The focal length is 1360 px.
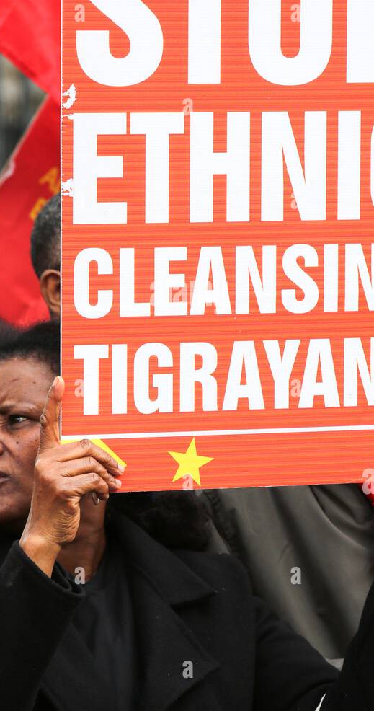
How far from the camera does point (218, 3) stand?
211 centimetres

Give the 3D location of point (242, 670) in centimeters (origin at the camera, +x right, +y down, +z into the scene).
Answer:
(10, 54, 237)

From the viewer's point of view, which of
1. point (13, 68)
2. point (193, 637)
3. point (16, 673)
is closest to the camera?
point (16, 673)

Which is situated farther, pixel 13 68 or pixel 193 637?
pixel 13 68

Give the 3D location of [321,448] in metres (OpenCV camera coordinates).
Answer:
(0.21, 0.15, 2.16)

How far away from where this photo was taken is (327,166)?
7.04 ft

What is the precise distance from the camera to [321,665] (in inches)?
94.6

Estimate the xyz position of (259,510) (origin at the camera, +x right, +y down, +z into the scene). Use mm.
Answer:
(142, 305, 2680)

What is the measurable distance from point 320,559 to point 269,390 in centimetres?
62

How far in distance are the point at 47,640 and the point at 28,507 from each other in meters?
0.40

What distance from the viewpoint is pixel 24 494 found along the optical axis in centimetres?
239

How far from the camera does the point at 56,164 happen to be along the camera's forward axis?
4.14 meters

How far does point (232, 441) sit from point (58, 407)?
28cm

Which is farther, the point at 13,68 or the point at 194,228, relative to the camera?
the point at 13,68

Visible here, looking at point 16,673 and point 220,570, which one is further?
point 220,570

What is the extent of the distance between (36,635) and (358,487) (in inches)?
34.9

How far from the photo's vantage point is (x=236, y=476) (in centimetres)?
213

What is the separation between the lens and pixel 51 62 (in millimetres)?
3508

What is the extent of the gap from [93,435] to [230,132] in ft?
1.70

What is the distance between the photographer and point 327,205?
2.15 meters

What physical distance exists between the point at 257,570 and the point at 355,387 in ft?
2.07

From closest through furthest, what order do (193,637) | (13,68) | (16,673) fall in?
1. (16,673)
2. (193,637)
3. (13,68)

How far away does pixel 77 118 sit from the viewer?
81.3 inches
